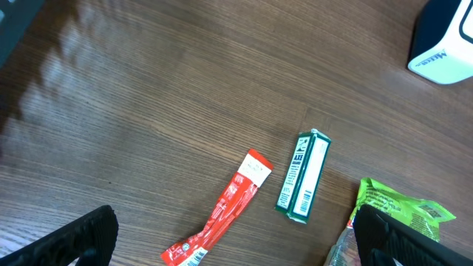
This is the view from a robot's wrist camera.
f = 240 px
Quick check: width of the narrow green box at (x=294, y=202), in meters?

Maybe 0.036 meters.

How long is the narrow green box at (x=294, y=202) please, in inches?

Estimated 3.8 inches.

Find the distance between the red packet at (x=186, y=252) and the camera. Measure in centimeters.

Roughly 23.8 centimeters.

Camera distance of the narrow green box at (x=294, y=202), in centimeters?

Close to 25.3 centimeters.

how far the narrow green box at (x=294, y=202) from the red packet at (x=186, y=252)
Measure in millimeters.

About 121 millimeters.

